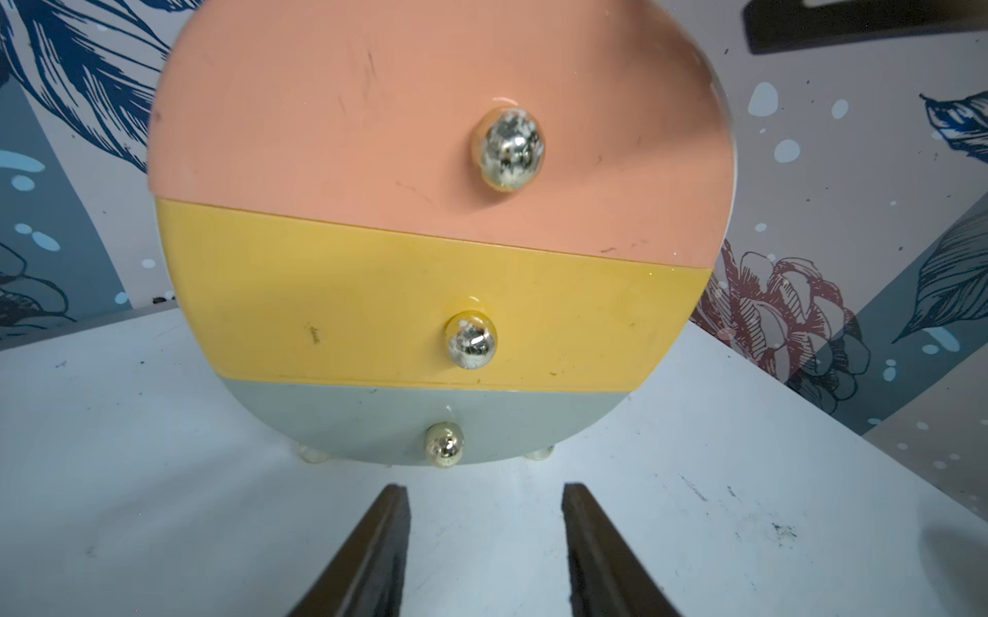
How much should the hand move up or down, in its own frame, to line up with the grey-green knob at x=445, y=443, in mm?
Move the gripper 47 millimeters down.
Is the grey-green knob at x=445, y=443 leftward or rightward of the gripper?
Going by the photo, left.
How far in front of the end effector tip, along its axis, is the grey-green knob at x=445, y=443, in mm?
59 millimeters more.
